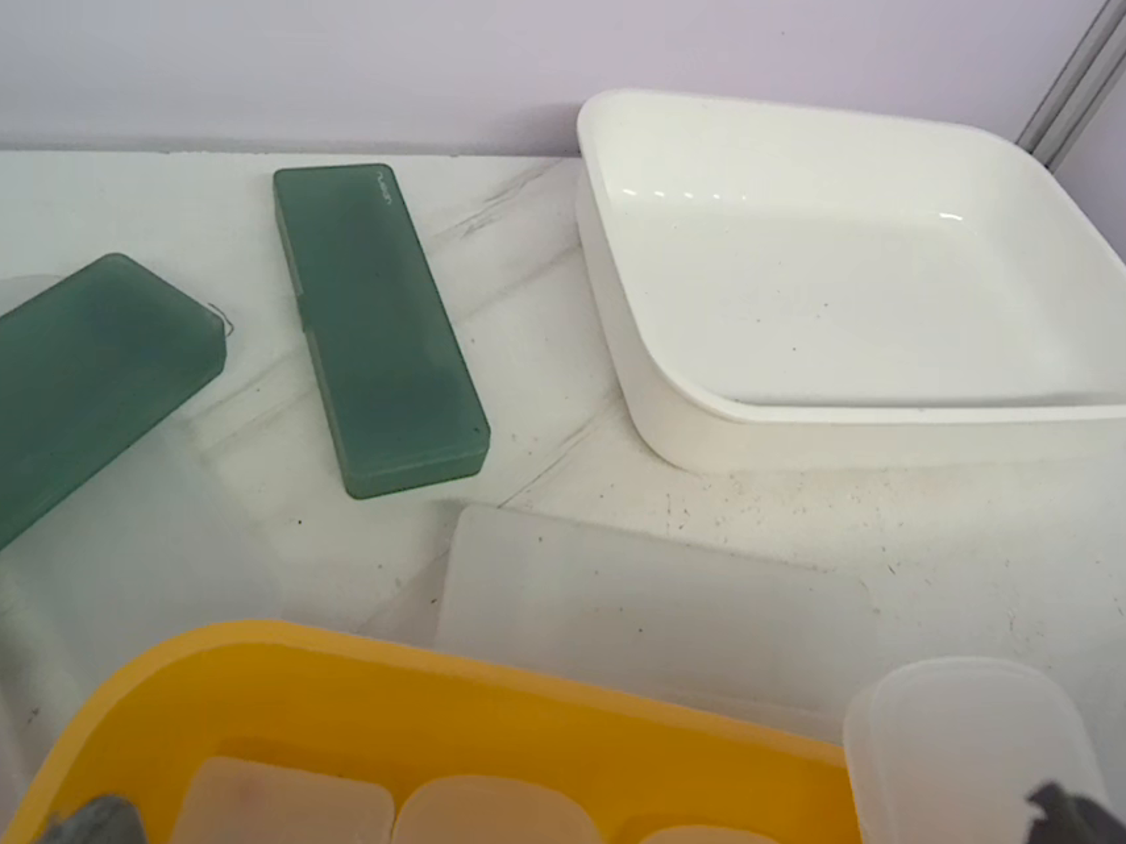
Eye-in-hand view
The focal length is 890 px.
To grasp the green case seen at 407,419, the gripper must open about 2.8 in.
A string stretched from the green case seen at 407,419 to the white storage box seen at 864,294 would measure 13.0 in.
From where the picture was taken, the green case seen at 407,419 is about 16.4 in away.
